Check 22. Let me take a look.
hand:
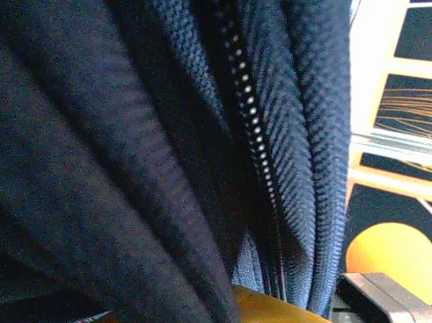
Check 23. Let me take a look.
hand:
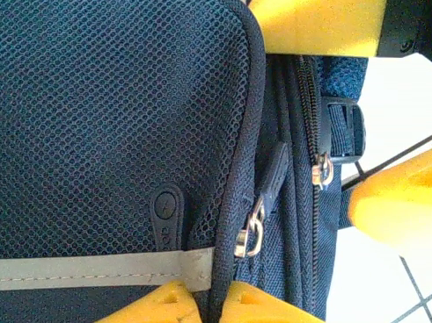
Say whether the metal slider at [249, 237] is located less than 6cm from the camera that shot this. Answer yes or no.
No.

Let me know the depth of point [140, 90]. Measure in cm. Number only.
11.8

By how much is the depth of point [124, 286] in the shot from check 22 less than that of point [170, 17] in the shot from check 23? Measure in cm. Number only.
7.1

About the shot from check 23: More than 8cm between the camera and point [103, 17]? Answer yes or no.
Yes.

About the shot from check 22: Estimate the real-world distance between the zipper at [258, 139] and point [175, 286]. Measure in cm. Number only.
3.6

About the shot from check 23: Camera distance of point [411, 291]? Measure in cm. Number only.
24.7

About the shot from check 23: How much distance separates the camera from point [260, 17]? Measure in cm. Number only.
13.0

